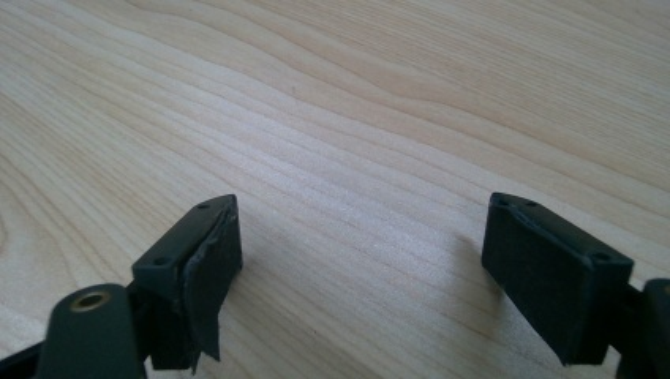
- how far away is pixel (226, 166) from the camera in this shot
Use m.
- Looks like 0.120 m.
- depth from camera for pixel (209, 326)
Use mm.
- Roughly 68 mm.
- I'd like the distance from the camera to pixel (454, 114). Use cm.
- Pixel (454, 114) sits about 13.2 cm away.
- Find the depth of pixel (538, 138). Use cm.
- Depth: 12.7 cm.
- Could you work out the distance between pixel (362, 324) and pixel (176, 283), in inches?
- That's roughly 2.2 in.
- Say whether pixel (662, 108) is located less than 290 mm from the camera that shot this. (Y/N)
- Y
